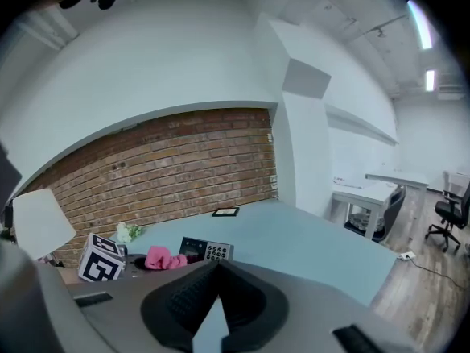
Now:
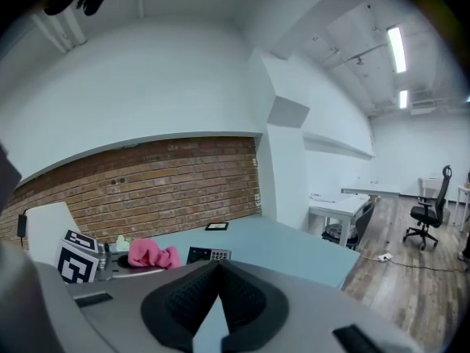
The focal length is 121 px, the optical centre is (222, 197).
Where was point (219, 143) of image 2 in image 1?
[227, 116]
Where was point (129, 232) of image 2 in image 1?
[132, 218]
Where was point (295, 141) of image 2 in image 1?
[317, 114]
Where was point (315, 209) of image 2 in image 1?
[340, 195]
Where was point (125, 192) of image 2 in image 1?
[127, 176]
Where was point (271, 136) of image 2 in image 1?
[288, 107]
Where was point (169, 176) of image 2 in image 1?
[171, 156]
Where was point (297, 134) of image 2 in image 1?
[318, 106]
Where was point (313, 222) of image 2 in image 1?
[335, 209]
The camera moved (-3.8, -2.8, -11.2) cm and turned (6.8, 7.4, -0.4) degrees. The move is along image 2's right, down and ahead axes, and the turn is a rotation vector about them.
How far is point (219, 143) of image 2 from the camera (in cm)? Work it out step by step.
Same point in image 1: (227, 116)
Lens distortion: too large to triangulate
Depth ~ 86.9 cm
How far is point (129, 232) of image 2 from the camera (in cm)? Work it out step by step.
Same point in image 1: (132, 218)
Lens distortion: too large to triangulate
Depth ~ 71.8 cm
